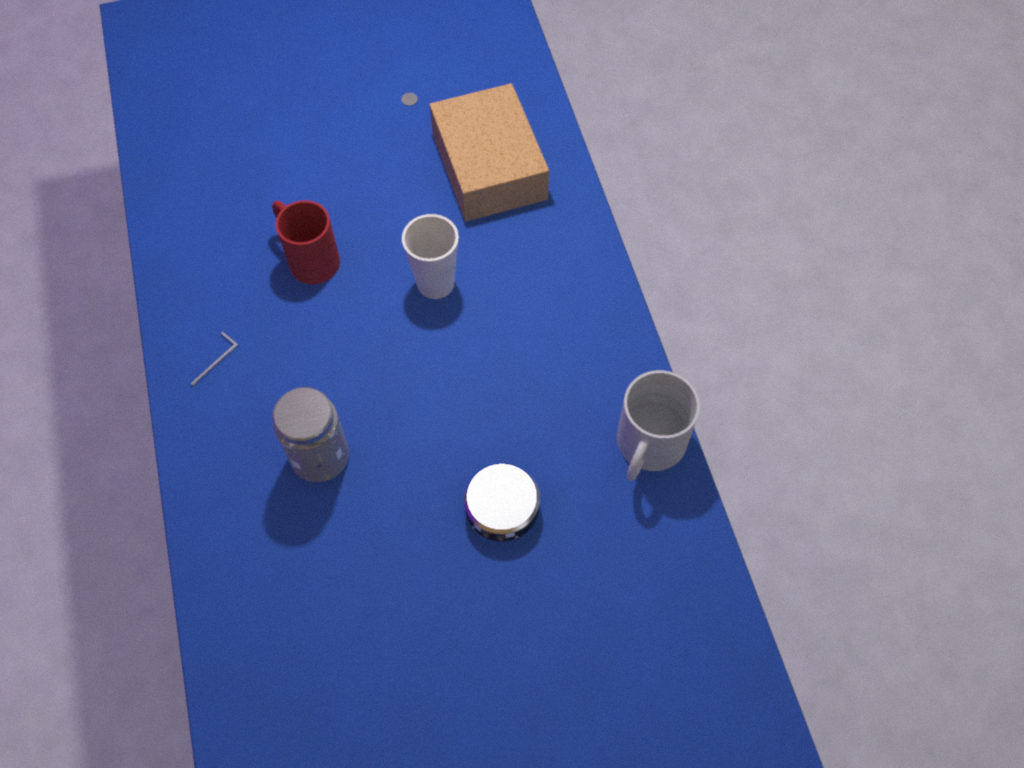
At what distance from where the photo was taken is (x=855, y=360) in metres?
2.061

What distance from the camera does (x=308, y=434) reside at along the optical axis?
1125 millimetres

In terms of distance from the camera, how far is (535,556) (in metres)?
1.187

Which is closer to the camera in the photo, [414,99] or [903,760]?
[414,99]

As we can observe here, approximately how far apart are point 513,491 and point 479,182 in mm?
413

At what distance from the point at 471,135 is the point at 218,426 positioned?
49.3cm

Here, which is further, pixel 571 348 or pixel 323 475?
pixel 571 348

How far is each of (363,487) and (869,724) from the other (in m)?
1.027

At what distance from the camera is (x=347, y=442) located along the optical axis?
4.104 feet

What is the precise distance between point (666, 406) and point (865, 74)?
148.6 centimetres

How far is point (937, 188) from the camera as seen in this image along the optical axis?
2.249m

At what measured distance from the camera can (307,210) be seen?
1315 mm

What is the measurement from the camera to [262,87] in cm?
150.1

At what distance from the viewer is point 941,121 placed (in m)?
2.332

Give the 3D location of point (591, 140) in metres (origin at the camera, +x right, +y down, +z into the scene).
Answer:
(0.174, -0.531, 2.310)

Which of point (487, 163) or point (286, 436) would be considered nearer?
point (286, 436)

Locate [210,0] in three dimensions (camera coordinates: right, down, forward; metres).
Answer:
(-0.450, -0.572, 1.579)
